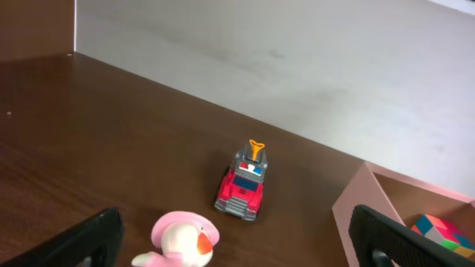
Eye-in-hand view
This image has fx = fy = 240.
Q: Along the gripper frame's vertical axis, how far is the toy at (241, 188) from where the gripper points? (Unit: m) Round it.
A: down by 0.13 metres
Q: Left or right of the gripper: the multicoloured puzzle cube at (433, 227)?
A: right
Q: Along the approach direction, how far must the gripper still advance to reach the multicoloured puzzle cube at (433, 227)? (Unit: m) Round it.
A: approximately 0.19 metres
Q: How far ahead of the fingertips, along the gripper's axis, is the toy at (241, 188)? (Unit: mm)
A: approximately 179 millimetres
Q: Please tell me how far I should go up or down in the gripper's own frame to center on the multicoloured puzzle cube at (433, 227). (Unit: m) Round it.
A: down by 0.21 metres
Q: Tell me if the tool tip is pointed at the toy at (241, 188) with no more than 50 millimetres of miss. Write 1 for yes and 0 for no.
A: 0
